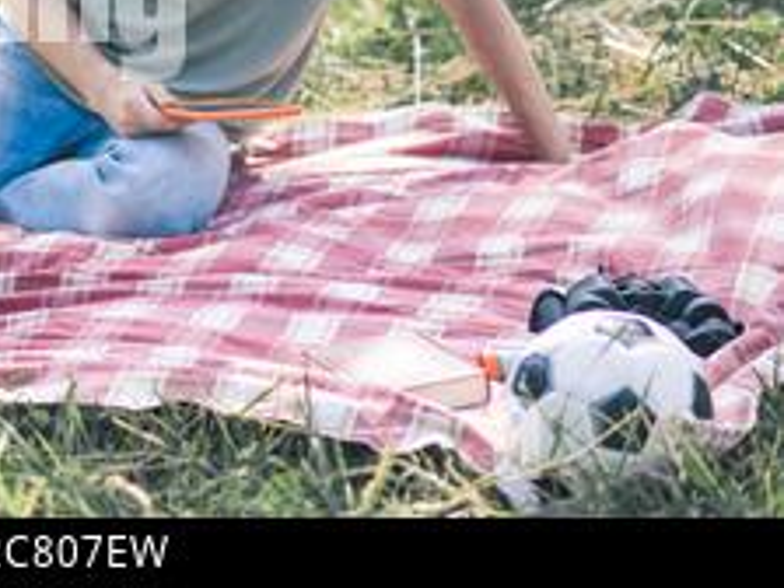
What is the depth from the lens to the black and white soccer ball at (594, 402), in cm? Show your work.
Edge pixels: (503, 399), (713, 401)
Physical size across the line of sight ≈ 27.1 cm
Apparent size = √((713 − 503)² + (401 − 399)²) = 210 px
Focal length ≈ 4810 px
Distance from the camera = focal length × physical size / apparent size = 4810 × 27.1 / 210 = 620.7 cm
